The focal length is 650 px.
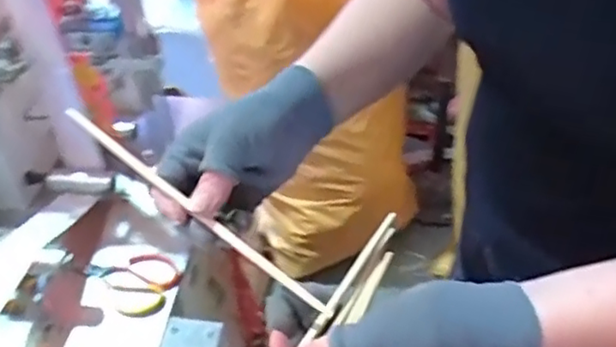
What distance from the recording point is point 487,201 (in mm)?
547

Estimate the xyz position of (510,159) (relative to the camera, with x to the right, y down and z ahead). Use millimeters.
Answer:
(152, -11, 487)

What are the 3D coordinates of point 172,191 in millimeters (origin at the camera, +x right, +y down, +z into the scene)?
(-90, 12, 432)

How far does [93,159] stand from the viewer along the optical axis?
1.020 metres

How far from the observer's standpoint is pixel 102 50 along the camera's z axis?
35.55 inches

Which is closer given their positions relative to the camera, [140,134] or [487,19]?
[487,19]

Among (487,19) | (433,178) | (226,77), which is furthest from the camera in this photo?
(433,178)

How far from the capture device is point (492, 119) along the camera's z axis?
47.5 cm

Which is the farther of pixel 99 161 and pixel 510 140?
pixel 99 161

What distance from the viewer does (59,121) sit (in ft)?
3.201

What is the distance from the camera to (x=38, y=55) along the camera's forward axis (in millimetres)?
889

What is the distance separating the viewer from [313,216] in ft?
5.315

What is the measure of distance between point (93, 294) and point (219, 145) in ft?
1.861

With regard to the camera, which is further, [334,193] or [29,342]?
[334,193]

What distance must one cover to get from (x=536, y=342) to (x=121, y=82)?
3.020 feet

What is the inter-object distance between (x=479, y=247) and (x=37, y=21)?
2.078 feet

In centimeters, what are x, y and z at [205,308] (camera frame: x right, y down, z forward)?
(-15.3, 20.2, 97.0)

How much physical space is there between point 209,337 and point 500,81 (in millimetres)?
564

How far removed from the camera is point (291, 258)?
173.8 cm

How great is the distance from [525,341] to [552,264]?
187 millimetres

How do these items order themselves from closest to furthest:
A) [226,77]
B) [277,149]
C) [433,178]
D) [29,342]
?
[277,149] < [29,342] < [226,77] < [433,178]

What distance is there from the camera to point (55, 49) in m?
0.884

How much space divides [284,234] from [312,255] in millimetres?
96
